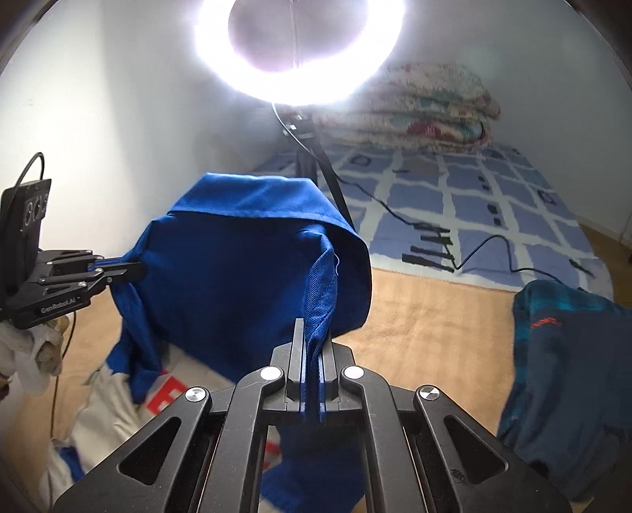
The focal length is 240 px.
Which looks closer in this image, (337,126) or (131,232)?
(131,232)

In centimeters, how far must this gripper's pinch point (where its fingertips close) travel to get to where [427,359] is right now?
15.1

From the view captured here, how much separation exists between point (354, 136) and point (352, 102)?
12.3 cm

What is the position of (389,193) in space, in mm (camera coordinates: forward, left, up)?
(490, -165, 144)

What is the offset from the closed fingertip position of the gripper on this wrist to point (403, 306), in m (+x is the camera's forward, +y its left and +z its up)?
(0.132, -0.103, -0.014)

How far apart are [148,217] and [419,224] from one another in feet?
1.885

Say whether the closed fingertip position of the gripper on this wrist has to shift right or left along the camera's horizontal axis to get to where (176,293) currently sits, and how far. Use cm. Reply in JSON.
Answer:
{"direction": "left", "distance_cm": 12.6}

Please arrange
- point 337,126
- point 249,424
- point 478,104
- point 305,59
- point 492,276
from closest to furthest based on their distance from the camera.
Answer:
1. point 249,424
2. point 305,59
3. point 492,276
4. point 478,104
5. point 337,126

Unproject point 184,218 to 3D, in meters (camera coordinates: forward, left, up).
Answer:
(0.179, 0.105, 0.035)

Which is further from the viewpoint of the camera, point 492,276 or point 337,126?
point 337,126

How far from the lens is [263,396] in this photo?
68 millimetres

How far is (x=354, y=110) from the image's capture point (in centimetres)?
69.1

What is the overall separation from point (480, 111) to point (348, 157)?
46.7 cm

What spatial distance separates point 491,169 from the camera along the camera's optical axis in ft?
1.853

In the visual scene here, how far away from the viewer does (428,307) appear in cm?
25.2

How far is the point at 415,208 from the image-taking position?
43.9 cm

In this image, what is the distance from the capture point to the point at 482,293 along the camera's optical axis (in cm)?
24.9

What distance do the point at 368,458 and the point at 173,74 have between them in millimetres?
703

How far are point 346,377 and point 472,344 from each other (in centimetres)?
21.1

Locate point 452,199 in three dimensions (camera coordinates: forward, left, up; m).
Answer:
(0.452, -0.302, 0.135)

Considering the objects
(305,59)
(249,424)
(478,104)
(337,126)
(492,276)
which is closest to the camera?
(249,424)

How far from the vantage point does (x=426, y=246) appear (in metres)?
0.351

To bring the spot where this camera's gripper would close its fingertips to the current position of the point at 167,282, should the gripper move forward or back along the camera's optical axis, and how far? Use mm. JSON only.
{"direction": "forward", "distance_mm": 69}

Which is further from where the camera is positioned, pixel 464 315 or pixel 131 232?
pixel 131 232

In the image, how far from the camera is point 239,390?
6.8cm

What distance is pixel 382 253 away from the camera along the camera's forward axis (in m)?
0.352

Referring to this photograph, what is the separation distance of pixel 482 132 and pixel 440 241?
55.8cm
